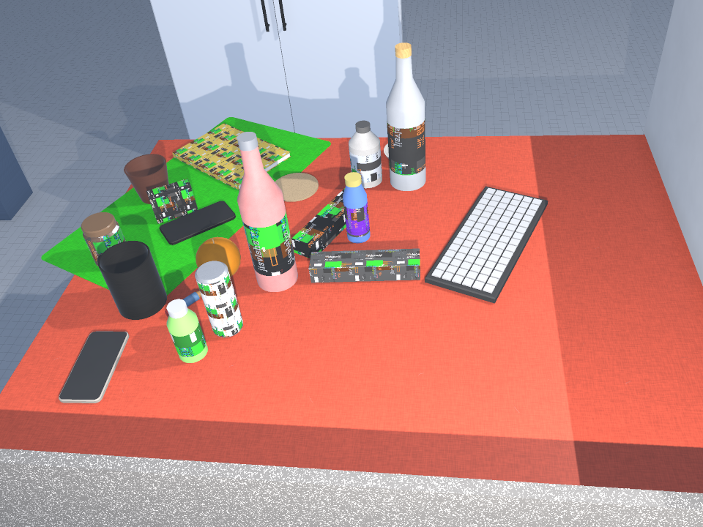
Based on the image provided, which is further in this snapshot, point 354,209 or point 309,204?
point 309,204

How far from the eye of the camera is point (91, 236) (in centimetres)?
123.3

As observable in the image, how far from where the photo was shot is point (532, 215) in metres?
1.27

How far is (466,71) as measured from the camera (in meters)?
3.24

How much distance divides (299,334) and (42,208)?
1.97m

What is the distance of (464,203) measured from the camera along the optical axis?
1350mm

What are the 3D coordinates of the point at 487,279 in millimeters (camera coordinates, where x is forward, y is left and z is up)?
(1160, -237, -27)

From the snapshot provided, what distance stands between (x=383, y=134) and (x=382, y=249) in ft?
4.75

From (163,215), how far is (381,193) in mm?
456

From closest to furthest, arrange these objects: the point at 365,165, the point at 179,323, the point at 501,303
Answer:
1. the point at 179,323
2. the point at 501,303
3. the point at 365,165

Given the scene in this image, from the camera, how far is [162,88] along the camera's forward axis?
11.110ft

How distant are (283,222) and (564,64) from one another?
2538 mm

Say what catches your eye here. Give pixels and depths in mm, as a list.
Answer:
- box (172,200): 1366 mm
- coaster (297,186): 1437 mm

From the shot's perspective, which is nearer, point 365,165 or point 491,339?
point 491,339

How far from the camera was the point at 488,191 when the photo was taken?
1344 millimetres

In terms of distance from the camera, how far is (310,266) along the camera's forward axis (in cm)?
119.2

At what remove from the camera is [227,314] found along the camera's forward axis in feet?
3.58

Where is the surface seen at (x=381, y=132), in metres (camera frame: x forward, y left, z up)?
(2.568, -0.117, 0.508)
